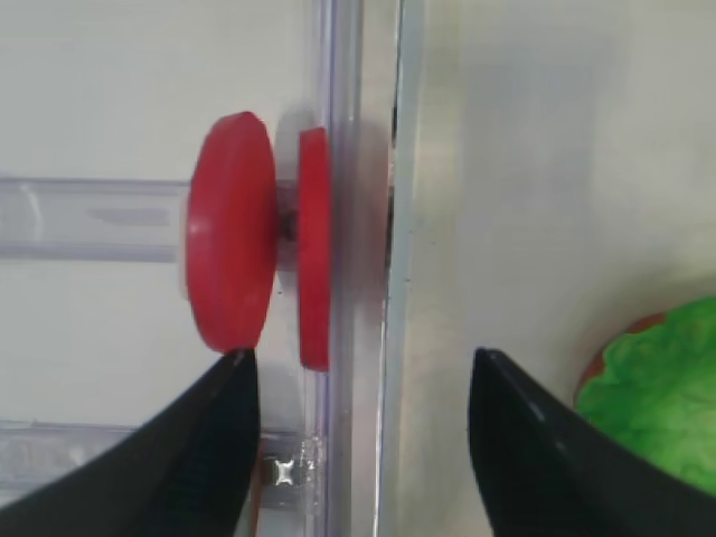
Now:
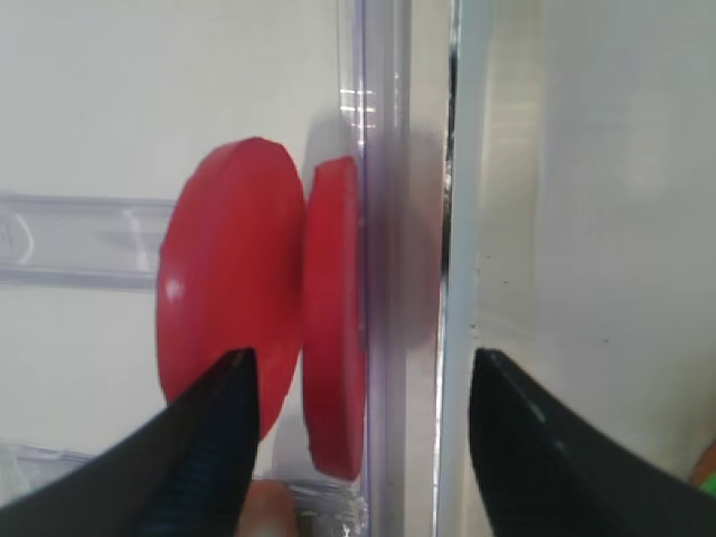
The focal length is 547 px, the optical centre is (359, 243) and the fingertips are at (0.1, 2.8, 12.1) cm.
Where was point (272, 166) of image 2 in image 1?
[258, 140]
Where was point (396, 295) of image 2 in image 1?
[348, 257]
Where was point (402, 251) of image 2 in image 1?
[354, 219]
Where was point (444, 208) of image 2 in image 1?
[390, 182]
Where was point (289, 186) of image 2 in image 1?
[267, 160]
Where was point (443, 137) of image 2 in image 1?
[387, 126]
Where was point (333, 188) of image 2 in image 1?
[316, 152]
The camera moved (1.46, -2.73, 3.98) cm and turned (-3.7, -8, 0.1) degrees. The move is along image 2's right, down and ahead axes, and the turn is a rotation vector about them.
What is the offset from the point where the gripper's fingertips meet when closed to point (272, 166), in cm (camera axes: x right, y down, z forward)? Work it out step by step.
In image 1: (258, 140)
Lens distortion: small
Corrected for the turn = (258, 140) rotated by (3.7, 8, -0.1) degrees = (334, 105)
Shift in x = 334 - 272 = 62 px
Pixels from centre = 334 - 359 = -25 px
Depth = (focal length * move right - pixels from centre * move ahead) / shift = (547 * 1.46 - (-25) * 3.98) / 62 = (798.62 - (-99.5)) / 62 = 898.12 / 62 = 14.5 cm
Right of the camera = (x - centre x) * depth / focal length = (272 - 359) * 14.5 / 547 = -2.3 cm
Down from the camera = (y - centre y) * depth / focal length = (166 - 243) * 14.5 / 547 = -2.0 cm
Offset = (right, down, depth) - fingertips = (-2.3, -2.0, 14.5) - (0.1, 2.8, 12.1) = (-2.4, -4.8, 2.4) cm
Between the fingers? no
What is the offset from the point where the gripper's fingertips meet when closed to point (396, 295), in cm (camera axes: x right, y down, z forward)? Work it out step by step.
In image 1: (348, 257)
Lens distortion: small
Corrected for the turn = (348, 257) rotated by (3.7, 8, -0.1) degrees = (425, 222)
Shift in y = 222 - 295 = -73 px
Pixels from centre = 222 - 243 = -21 px
Depth = (focal length * move down - pixels from centre * move ahead) / shift = (547 * (-2.73) - (-21) * 3.98) / (-73) = (-1493.31 - (-83.58)) / (-73) = -1409.73 / (-73) = 19.3 cm
Right of the camera = (x - centre x) * depth / focal length = (396 - 359) * 19.3 / 547 = 1.3 cm
Down from the camera = (y - centre y) * depth / focal length = (295 - 243) * 19.3 / 547 = 1.8 cm
Offset = (right, down, depth) - fingertips = (1.3, 1.8, 19.3) - (0.1, 2.8, 12.1) = (1.2, -1.0, 7.2) cm
Between the fingers? no
